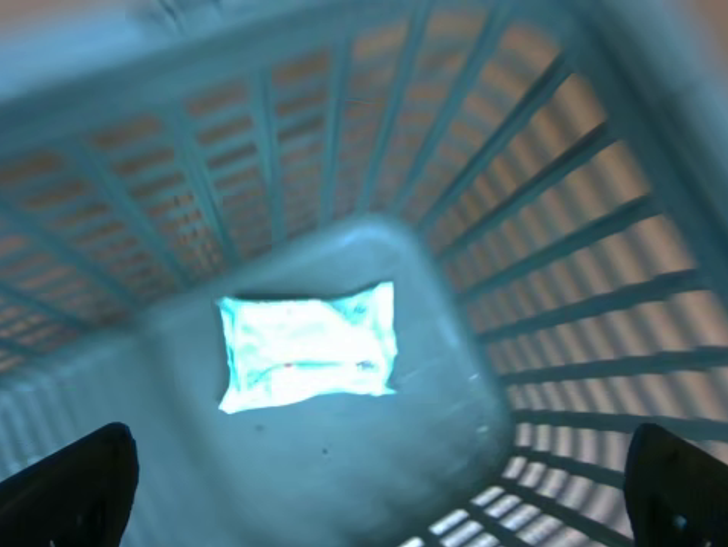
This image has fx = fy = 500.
whats the distance gripper tips -> the green packet I estimate 26.6 centimetres.
